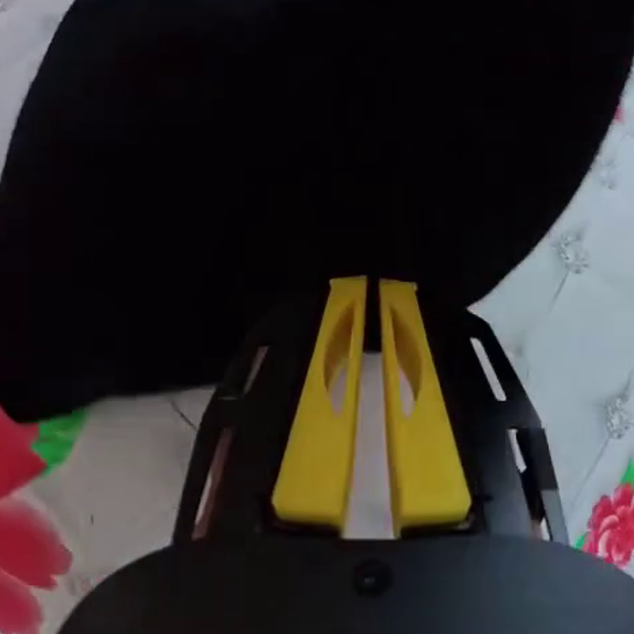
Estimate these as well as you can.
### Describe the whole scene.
A black gripper with yellow fingers reaches up from the bottom of the view towards a large, very dark item with a curved outline. Beneath them is a whitish surface printed with red and pink flowers and green leaves. The black item is so dark that hardly any detail can be seen on it.

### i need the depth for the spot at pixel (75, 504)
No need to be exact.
About 19 cm

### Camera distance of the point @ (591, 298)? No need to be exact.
About 26 cm

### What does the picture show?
A gripper with two yellow fingers is at the edge of a large black item lying on a pale, flower-patterned surface.

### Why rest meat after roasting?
Resting helps the meat keep more of its juices when it's cut.

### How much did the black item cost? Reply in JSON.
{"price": null, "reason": "The photo can't show what it cost."}

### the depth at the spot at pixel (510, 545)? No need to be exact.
About 5 cm

